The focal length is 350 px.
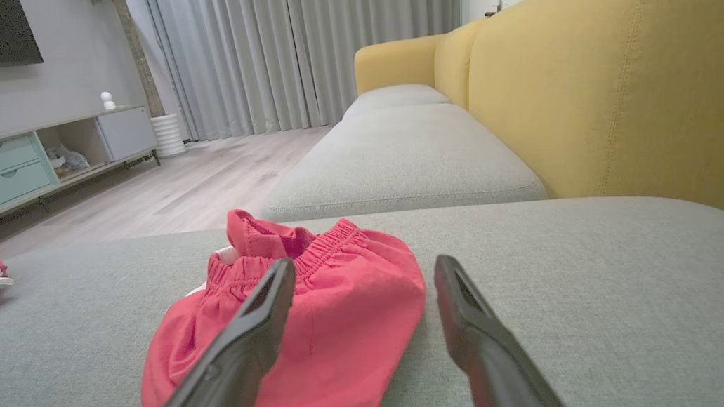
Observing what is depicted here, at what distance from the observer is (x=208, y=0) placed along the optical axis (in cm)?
351.4

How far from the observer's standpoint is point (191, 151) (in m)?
3.42

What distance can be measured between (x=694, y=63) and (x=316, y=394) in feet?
2.12

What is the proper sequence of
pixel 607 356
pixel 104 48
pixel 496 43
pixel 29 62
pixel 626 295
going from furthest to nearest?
pixel 104 48, pixel 29 62, pixel 496 43, pixel 626 295, pixel 607 356

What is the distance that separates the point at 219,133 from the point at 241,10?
4.098 feet

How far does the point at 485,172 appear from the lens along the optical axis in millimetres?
653

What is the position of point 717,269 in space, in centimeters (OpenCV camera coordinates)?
(29.5, 5.3, 27.3)

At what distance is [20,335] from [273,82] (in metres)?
3.75

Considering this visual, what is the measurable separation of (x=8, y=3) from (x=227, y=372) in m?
3.26

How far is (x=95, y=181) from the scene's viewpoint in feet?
9.02

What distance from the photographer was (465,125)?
3.431ft

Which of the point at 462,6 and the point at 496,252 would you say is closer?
the point at 496,252

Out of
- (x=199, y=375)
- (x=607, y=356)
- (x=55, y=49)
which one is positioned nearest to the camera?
(x=199, y=375)

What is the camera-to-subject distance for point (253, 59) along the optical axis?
366.7 centimetres

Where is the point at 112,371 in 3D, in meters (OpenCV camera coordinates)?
(-0.184, 0.123, 0.238)

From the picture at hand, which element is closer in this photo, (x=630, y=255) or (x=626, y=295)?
(x=626, y=295)

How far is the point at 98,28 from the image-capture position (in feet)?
9.55

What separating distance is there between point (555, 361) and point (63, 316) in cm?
42.2

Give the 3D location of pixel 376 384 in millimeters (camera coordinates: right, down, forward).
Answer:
(8, 92, 167)

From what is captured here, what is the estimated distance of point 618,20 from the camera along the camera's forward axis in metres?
0.52

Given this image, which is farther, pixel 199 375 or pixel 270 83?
pixel 270 83

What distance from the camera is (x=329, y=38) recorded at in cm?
355.3

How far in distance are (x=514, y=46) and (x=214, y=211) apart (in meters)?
1.44
